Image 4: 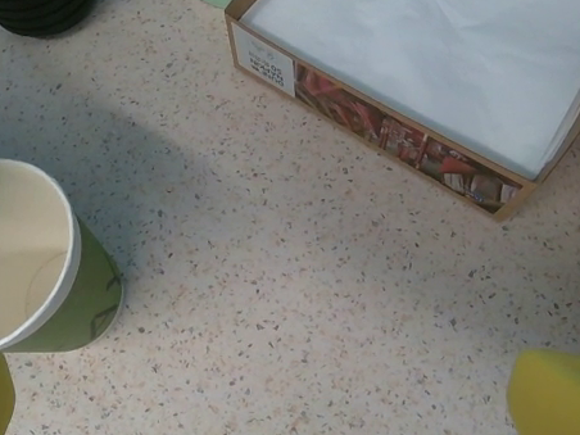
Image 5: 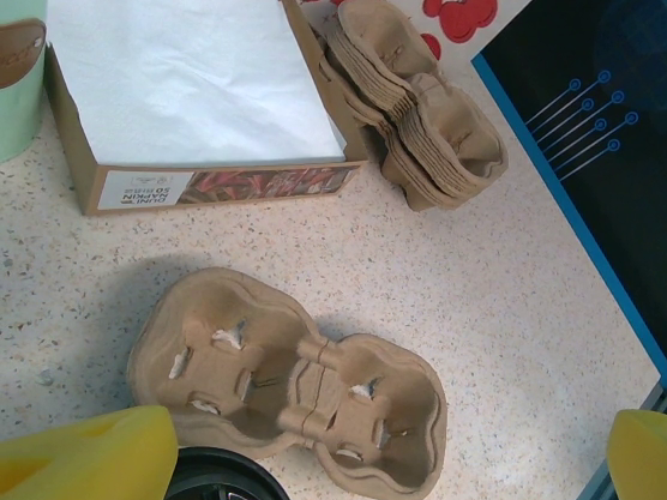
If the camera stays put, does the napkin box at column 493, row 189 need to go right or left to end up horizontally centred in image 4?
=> Left.
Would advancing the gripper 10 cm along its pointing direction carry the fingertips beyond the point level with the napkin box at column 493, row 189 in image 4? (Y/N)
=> N.
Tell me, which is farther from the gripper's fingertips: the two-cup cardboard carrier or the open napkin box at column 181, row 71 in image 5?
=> The open napkin box.
